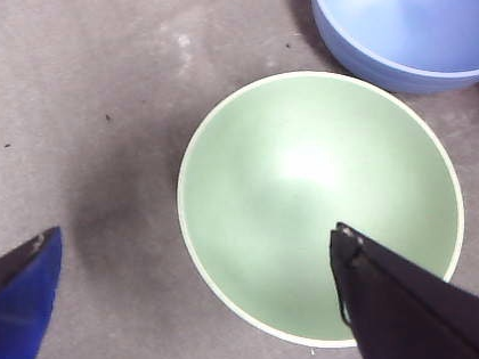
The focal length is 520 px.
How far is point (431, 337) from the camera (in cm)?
7.2
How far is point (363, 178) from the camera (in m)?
0.327
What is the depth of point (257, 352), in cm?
31.4
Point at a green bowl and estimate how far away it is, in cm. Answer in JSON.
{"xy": [300, 153], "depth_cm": 34.3}
